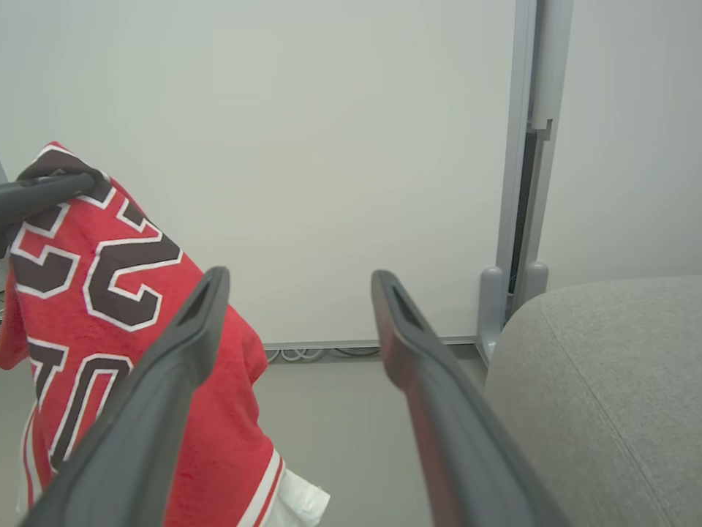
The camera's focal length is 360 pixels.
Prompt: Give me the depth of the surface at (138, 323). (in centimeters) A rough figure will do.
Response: 16

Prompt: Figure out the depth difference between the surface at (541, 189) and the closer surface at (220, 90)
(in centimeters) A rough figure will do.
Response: 9

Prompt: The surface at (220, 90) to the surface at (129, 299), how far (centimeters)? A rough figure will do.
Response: 52

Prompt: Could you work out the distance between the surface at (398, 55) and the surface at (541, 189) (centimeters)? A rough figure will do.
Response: 33

